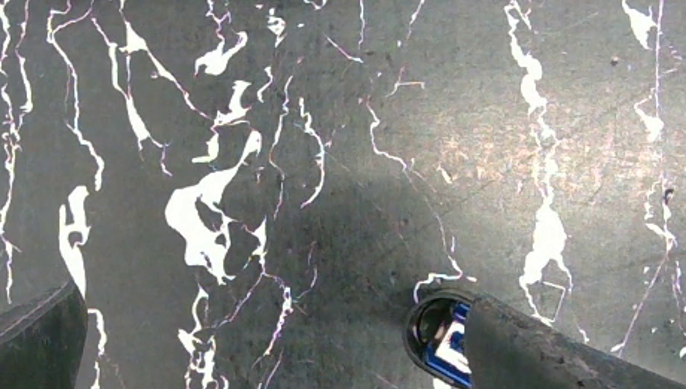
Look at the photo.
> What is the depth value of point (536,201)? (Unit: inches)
About 9.1 in.
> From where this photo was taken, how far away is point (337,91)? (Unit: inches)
I'd estimate 9.4 in.
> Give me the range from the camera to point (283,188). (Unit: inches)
It's about 9.4 in away.
